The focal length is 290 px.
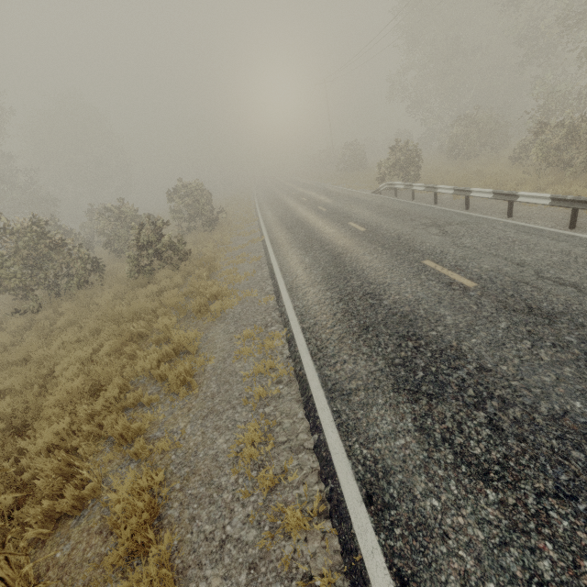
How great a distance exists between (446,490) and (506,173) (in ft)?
56.0

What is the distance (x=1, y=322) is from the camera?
1108 centimetres

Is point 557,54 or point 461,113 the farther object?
point 461,113

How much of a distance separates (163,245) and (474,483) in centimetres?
1212

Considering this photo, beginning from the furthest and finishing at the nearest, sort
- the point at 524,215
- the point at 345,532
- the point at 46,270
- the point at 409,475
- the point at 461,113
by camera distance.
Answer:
the point at 461,113
the point at 46,270
the point at 524,215
the point at 409,475
the point at 345,532

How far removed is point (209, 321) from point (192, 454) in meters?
4.03

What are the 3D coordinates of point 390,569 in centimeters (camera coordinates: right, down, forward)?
(80, 228, 243)

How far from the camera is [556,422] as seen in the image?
3.10 meters

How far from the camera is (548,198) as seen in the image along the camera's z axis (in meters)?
8.02

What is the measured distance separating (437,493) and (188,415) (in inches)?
144

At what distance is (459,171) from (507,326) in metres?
17.8

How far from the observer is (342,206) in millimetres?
16406

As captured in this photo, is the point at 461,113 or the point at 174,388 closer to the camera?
the point at 174,388

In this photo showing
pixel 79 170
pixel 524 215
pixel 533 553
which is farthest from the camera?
pixel 79 170

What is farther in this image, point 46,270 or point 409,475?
point 46,270

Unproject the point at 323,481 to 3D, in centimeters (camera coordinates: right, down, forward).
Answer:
(34, 212, 331)

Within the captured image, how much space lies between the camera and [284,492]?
3344mm

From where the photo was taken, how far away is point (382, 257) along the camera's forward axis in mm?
8328

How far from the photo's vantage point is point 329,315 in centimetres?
625

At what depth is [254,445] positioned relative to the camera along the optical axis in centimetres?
399

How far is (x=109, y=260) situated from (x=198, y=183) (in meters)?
7.38

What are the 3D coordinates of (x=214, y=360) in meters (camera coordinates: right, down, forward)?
(-1.63, 1.39, 6.04)

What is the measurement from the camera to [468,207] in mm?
11469
